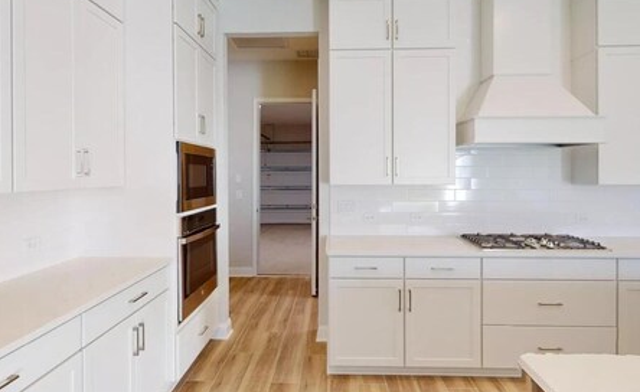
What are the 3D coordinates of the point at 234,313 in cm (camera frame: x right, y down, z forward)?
(-83, 113, 414)

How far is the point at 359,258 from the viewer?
2.79 metres

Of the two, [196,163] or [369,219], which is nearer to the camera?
[196,163]

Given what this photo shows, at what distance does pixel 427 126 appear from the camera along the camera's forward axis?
9.75ft

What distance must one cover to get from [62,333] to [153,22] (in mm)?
1756

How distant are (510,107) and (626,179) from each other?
0.99 meters

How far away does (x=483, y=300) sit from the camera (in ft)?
9.08

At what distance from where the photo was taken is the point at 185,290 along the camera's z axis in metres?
2.60

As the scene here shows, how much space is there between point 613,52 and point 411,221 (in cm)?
184

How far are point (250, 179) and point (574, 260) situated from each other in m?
3.66

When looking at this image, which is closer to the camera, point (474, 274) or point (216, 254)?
point (474, 274)

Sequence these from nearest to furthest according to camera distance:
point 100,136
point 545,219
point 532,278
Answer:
point 100,136, point 532,278, point 545,219

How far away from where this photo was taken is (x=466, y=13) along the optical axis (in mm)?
3216

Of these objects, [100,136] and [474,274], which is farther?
[474,274]

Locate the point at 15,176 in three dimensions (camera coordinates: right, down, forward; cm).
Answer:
(-117, -8, 161)

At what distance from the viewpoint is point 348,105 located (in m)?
2.98

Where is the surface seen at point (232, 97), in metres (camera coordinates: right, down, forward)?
(-1.06, -1.20, 5.02)

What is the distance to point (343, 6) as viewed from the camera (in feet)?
9.64

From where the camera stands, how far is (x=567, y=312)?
9.01 feet

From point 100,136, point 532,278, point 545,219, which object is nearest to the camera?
point 100,136

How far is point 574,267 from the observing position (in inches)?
107

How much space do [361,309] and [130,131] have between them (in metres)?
1.82

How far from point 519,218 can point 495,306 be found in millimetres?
872
